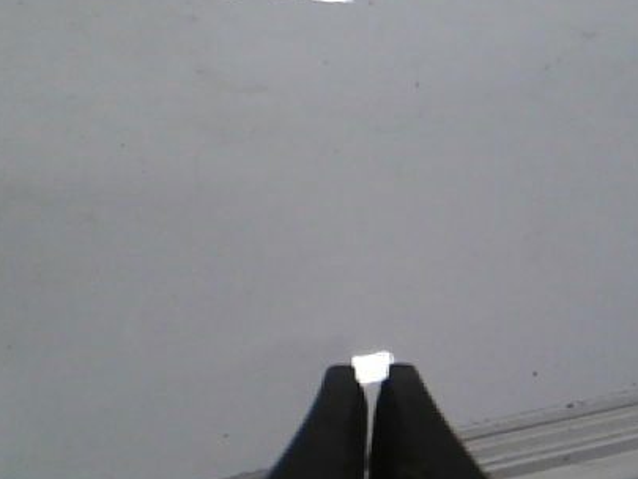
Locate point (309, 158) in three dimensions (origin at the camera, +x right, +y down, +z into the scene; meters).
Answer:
(-0.002, -0.021, 0.197)

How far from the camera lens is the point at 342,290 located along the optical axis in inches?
7.35

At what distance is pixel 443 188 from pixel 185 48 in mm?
76

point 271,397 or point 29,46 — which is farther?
point 29,46

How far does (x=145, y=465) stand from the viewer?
169 mm

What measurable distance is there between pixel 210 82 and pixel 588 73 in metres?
0.100

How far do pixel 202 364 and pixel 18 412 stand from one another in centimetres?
3.9

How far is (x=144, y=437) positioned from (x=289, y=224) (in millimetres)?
58

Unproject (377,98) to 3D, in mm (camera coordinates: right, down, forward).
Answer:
(15, -37, 200)

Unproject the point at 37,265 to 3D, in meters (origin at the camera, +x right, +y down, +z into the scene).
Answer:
(-0.065, 0.006, 0.185)

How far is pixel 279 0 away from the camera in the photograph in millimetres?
204

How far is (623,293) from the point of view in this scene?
18.9 centimetres

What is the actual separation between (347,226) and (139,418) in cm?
6.5

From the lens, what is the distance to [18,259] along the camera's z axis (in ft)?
0.608

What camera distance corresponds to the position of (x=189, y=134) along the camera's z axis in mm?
197

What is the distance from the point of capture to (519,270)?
191 millimetres

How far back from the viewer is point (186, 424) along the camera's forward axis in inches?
6.76

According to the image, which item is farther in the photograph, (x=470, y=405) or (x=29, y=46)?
(x=29, y=46)

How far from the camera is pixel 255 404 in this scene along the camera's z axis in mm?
174

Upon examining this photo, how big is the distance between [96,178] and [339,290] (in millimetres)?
64
